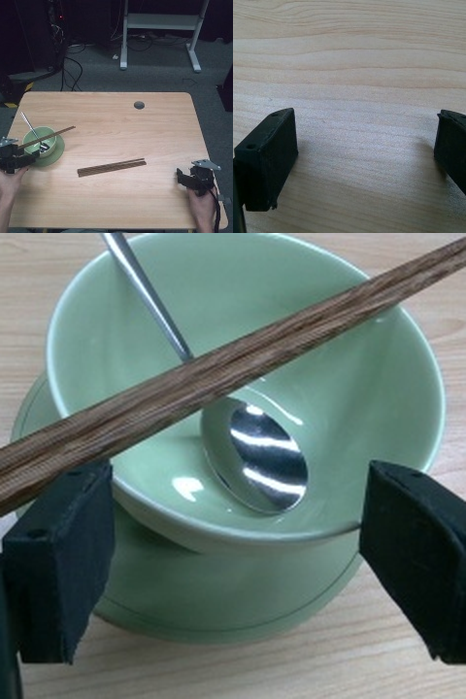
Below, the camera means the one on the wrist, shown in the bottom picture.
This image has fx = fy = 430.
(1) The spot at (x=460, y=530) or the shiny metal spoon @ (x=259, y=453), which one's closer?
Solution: The spot at (x=460, y=530) is nearer.
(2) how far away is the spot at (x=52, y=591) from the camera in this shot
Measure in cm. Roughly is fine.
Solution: The camera is 6 cm from the spot at (x=52, y=591).
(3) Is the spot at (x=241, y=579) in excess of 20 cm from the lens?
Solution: no
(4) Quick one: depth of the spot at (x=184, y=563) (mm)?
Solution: Around 160 mm.
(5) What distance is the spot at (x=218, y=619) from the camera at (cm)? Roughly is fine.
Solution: About 15 cm from the camera.
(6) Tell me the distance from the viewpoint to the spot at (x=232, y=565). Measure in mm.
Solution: The camera is 164 mm from the spot at (x=232, y=565).
